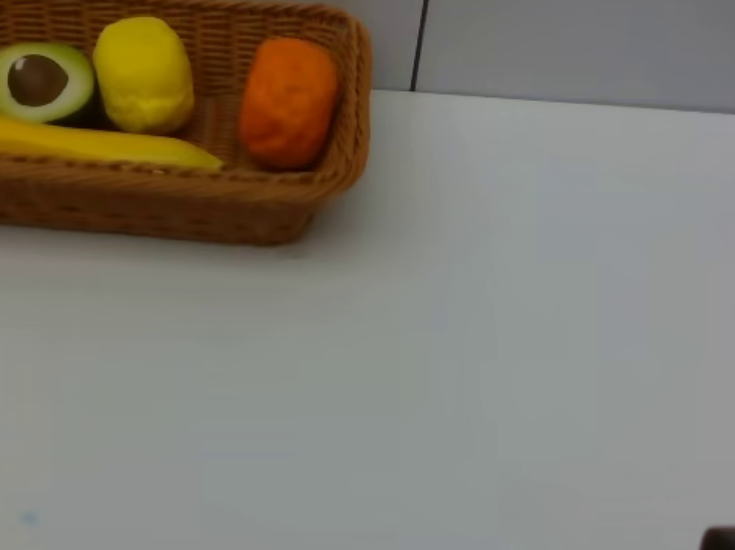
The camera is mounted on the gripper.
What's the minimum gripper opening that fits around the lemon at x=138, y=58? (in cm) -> Close to 5.4 centimeters.
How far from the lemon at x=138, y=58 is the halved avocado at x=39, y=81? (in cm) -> Close to 6.1 centimeters.
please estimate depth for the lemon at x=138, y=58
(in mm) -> The camera is 551 millimeters from the lemon at x=138, y=58.
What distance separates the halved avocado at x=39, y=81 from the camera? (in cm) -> About 55.8 centimeters from the camera.
